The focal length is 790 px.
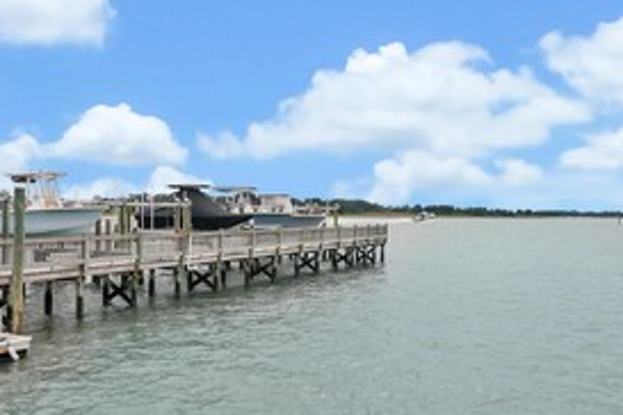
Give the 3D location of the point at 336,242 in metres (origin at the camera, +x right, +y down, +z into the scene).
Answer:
(1.50, 2.21, 47.91)

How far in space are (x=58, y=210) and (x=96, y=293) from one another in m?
9.71

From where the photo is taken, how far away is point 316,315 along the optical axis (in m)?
28.3

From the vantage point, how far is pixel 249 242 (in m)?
37.5

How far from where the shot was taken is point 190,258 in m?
32.7

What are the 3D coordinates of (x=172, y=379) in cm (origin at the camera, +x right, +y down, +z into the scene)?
(-310, 384, 1726)

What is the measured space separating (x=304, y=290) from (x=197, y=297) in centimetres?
602

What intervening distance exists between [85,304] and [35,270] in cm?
519

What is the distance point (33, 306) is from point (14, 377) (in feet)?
38.5

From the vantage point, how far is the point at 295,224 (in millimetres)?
62850

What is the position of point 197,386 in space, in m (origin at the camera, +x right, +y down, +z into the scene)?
(-2.45, 3.85, 16.64)

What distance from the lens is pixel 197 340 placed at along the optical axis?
73.2ft

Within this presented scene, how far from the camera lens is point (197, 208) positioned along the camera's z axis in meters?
58.6

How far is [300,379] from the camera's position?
17.5 metres

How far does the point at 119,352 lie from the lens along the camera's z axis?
20.4 metres

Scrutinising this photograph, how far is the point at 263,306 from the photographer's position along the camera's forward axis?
99.5 feet
